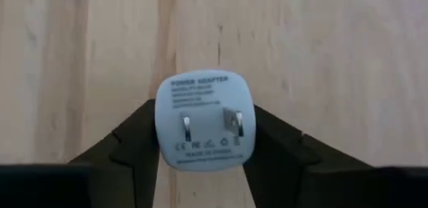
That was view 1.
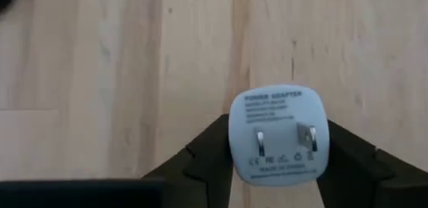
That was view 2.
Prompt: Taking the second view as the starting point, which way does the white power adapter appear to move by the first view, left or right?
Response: left

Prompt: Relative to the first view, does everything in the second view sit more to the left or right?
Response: right

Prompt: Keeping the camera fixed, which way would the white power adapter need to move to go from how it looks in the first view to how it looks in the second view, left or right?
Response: right

